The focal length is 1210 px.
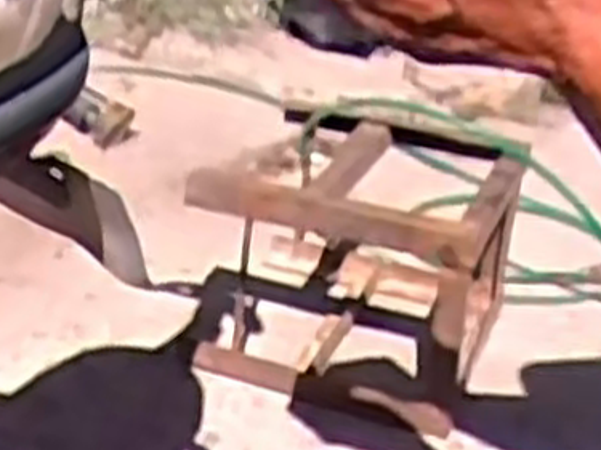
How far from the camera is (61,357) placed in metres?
1.258

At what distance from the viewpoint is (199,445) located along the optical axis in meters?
1.123

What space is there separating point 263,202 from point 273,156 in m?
0.597

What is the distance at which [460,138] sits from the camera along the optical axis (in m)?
1.316

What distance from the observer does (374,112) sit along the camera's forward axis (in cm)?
134.5

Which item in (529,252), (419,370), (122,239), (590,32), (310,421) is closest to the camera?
(590,32)

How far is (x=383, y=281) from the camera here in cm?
137.8

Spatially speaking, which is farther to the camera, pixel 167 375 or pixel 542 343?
pixel 542 343

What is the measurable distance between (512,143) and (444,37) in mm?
866

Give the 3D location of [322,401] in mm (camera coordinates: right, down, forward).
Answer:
(21, 167, 1152)

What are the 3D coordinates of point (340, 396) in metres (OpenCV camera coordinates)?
(0.038, 0.164, 1.160)

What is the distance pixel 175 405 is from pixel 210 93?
2.726 feet

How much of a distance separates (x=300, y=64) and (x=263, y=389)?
86.9cm

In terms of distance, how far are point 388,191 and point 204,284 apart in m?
0.280

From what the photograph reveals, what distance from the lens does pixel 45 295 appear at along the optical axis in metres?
1.302

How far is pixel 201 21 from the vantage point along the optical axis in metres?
2.238

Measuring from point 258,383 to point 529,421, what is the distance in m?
0.300

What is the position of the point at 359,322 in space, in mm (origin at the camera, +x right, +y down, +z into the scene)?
(65, 107, 1329)

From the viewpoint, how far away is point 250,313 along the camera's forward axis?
134.1cm

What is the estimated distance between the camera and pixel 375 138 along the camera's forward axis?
4.440 feet

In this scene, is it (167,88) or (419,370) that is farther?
(167,88)

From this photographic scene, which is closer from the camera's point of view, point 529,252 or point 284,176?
point 529,252

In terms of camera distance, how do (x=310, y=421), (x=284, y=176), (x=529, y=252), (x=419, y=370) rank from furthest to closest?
(x=284, y=176), (x=529, y=252), (x=419, y=370), (x=310, y=421)
